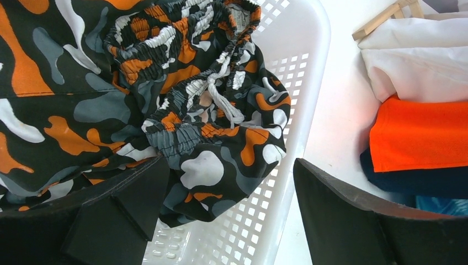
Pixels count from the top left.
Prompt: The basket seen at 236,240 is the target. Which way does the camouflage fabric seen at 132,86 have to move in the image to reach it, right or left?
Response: right

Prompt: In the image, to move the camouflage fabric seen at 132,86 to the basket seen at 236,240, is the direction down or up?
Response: down

